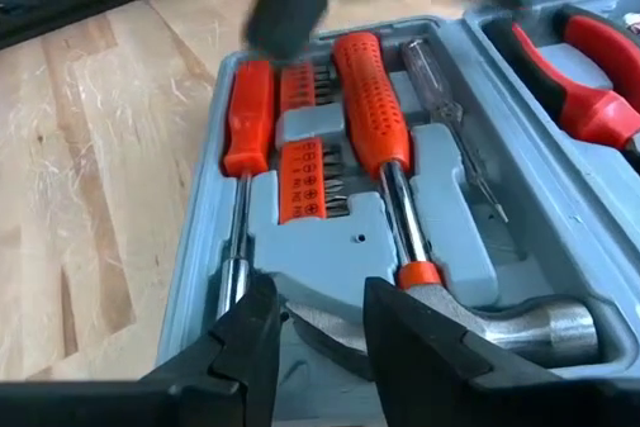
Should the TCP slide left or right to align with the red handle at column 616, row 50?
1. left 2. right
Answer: 2
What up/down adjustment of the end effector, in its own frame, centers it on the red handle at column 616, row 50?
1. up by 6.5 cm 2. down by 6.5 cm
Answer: 1
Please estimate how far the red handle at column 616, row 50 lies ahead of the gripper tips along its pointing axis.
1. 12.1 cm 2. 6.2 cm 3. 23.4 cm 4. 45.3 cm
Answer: 2
